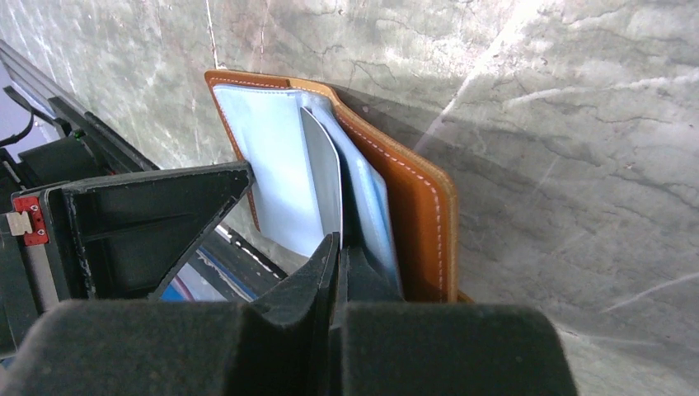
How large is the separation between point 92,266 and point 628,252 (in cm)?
20.7

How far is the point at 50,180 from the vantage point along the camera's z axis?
1.152 ft

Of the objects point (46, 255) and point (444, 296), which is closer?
point (444, 296)

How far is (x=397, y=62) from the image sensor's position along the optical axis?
0.113 meters

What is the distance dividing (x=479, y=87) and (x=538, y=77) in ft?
0.051

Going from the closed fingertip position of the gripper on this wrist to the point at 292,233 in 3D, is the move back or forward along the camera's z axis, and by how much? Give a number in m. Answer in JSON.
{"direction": "forward", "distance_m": 0.053}

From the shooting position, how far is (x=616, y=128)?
0.084 m

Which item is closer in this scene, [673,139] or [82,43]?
[673,139]

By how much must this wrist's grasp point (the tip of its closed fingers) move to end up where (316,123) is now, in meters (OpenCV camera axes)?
(-0.009, -0.046, -0.013)

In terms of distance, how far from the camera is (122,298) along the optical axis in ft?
0.578

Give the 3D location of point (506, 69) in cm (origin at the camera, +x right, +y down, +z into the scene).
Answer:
(4.0, -3.3, 9.3)

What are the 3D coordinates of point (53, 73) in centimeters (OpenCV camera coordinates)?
(-33.1, -13.5, 38.8)

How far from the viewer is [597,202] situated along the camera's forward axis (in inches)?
3.74

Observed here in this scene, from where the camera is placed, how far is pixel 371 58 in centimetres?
11.8

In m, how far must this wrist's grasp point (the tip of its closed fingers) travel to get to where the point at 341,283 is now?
0.057

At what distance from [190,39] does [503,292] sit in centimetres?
18.7

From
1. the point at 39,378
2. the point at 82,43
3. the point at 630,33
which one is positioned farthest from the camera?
the point at 82,43

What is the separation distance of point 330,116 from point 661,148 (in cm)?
9.6

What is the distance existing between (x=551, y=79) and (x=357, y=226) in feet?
0.236

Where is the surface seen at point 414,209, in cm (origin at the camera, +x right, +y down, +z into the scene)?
(1.7, 0.4, 10.6)

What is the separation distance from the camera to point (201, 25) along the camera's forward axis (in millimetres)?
170

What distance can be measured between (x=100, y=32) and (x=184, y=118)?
0.098 metres

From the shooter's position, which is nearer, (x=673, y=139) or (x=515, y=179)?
(x=673, y=139)

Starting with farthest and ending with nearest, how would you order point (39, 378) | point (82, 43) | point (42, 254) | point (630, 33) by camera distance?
point (82, 43) > point (42, 254) > point (630, 33) > point (39, 378)

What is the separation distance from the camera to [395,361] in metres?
0.030

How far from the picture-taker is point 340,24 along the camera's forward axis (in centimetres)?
11.9

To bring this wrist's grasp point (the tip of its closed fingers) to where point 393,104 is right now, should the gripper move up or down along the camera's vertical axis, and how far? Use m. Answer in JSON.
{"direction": "up", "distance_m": 0.050}
